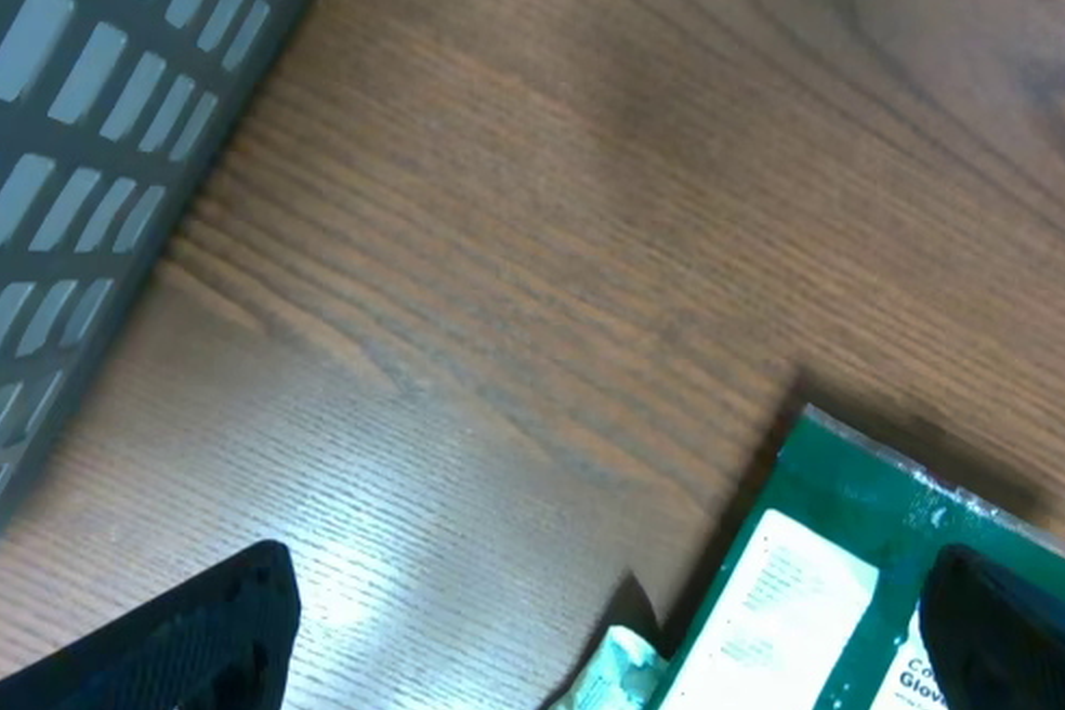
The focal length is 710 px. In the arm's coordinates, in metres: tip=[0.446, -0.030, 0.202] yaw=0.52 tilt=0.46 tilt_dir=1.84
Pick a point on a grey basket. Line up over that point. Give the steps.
Grey basket: pixel (91, 48)
Spot straight below the gripper: (543, 407)
Error right in the image ~ -0.113 m
Error up in the image ~ 0.100 m
Image right, in the arm's axes = (cos(yaw), sin(yaw)) = (cos(0.52), sin(0.52)) = (0.868, 0.497)
Image up, in the arm's axes = (-sin(yaw), cos(yaw)) = (-0.497, 0.868)
Move = error right * image right + error up * image up = -0.113 * (0.868, 0.497) + 0.100 * (-0.497, 0.868) = (-0.148, 0.031) m
Goal = tip + move = (0.446, -0.030) + (-0.148, 0.031) = (0.298, 0.001) m
Length of the move = sqrt((-0.148)**2 + 0.031**2) = 0.151 m
Already lined up (within 0.02 m)? 0.151 >= 0.02, so no
